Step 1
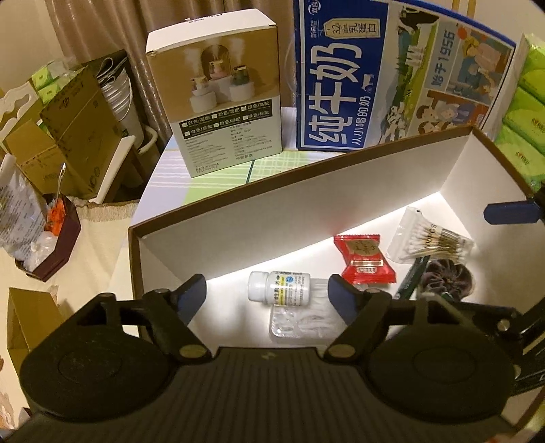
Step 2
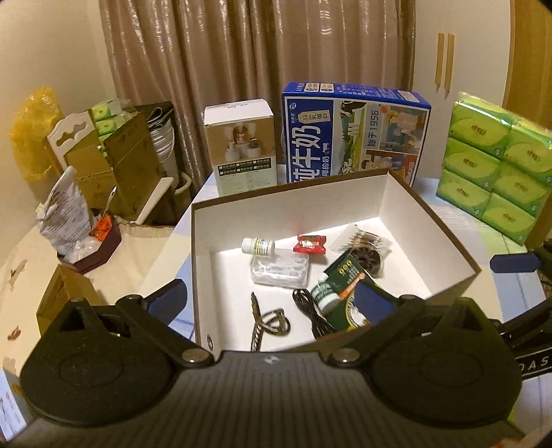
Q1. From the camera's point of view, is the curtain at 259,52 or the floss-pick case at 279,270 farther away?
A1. The curtain is the farther one.

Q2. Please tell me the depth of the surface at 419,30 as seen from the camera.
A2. Its depth is about 80.5 cm.

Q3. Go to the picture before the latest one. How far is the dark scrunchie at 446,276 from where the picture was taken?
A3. Close to 19.3 cm.

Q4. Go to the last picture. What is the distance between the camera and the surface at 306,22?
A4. It's about 103.1 cm away.

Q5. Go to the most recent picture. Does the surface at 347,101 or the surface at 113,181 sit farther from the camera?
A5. The surface at 113,181 is farther.

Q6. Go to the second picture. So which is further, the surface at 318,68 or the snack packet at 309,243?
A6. The farther one is the surface at 318,68.

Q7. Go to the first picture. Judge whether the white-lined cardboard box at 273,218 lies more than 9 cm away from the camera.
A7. yes

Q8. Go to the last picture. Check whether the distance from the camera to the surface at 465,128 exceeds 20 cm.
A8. yes

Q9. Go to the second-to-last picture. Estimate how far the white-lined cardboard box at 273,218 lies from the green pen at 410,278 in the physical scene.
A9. Just about 14.9 cm.

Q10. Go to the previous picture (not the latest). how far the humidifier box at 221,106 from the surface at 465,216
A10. 32.3 cm or so.

